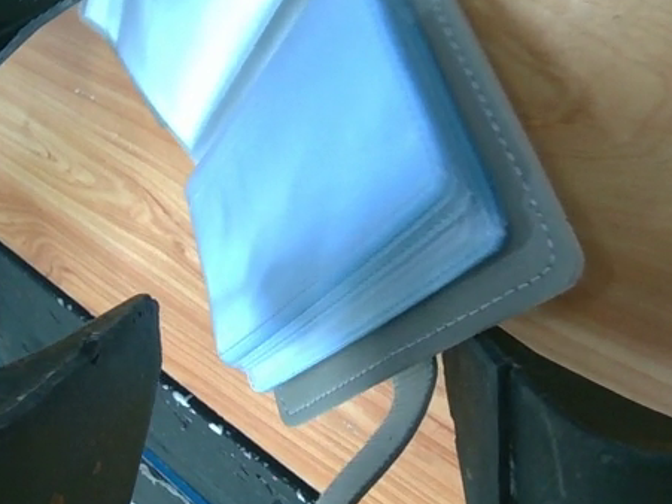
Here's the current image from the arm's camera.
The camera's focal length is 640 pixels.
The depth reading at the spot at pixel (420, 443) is 18.8 cm.
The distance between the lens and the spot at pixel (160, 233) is 23.7 cm.
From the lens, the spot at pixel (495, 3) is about 12.1 cm away.
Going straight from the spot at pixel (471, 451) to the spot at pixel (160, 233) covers 15.6 cm.
